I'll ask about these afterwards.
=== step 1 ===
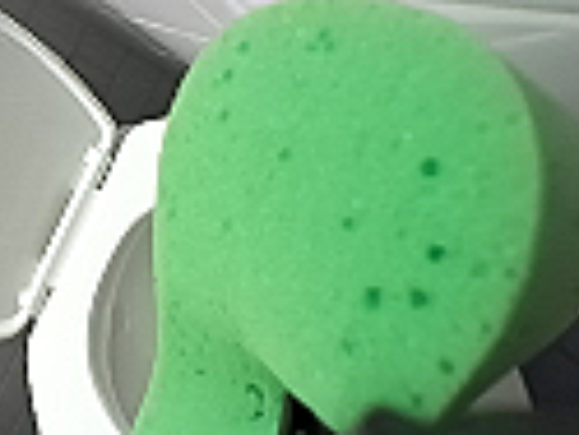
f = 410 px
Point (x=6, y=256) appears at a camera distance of 17.4 inches.
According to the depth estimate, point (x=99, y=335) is 17.5 inches from the camera.
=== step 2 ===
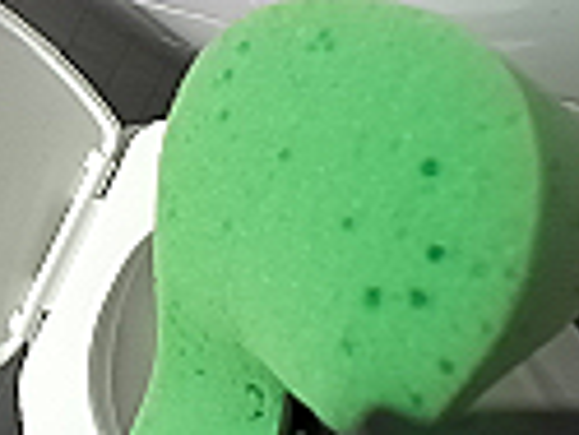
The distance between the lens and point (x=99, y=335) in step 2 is 15.2 inches.
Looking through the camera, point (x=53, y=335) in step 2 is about 15.2 inches away.
